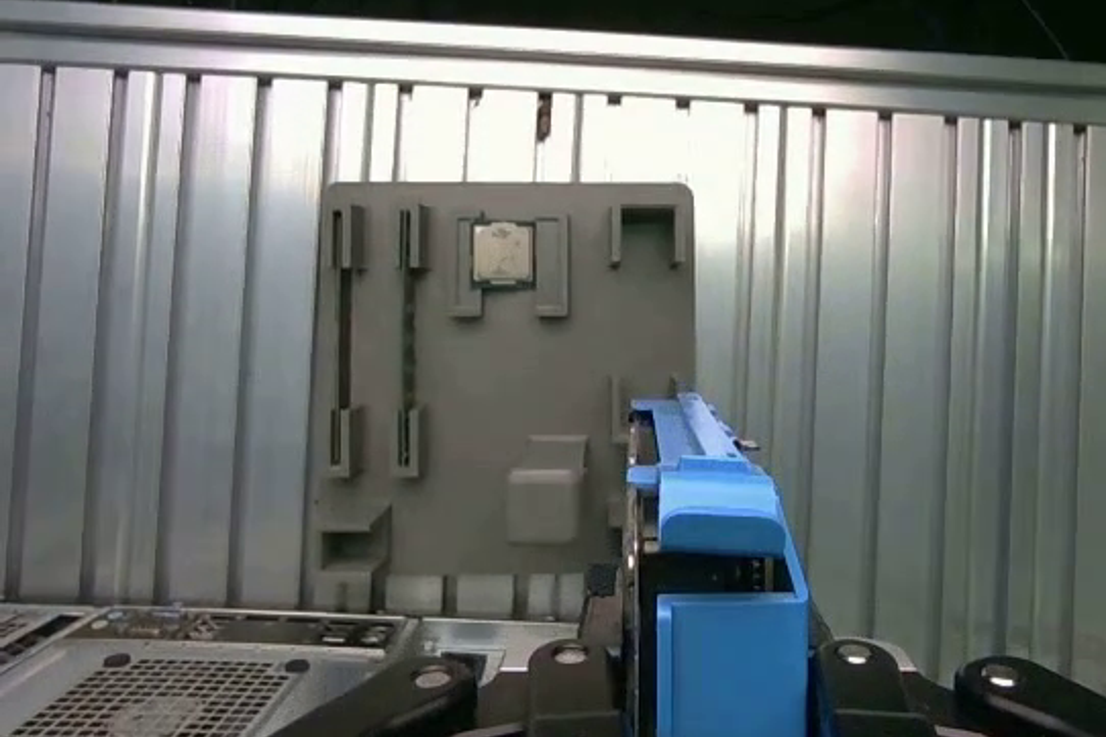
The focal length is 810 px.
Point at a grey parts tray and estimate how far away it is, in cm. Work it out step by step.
Pixel: (496, 317)
Edges: (501, 184), (501, 572)
Size in pixels = 572 − 184 = 388 px
Physical size ≈ 21.4 cm
Distance from the camera = focal length × physical size ÷ size in pixels = 810 × 21.4 ÷ 388 = 44.7 cm
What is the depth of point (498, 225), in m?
0.44
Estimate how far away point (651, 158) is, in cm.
46.3
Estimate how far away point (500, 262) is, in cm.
43.9
